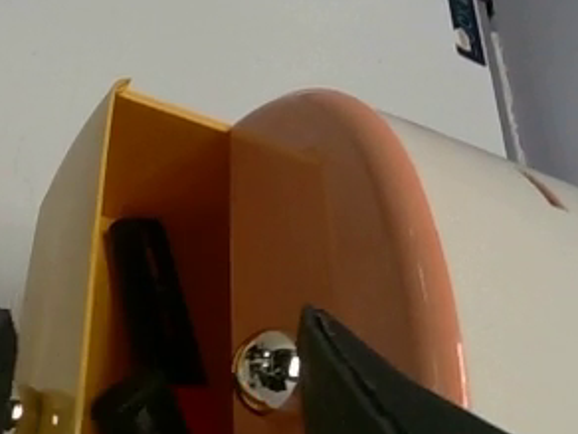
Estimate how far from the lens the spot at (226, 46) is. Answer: Approx. 0.58 m.
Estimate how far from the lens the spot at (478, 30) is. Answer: Approx. 0.78 m.
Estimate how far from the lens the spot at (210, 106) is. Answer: Approx. 0.53 m.
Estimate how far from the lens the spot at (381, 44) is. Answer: Approx. 0.68 m.
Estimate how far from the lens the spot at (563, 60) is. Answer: Approx. 0.74 m.
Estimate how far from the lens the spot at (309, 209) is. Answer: Approx. 0.22 m.
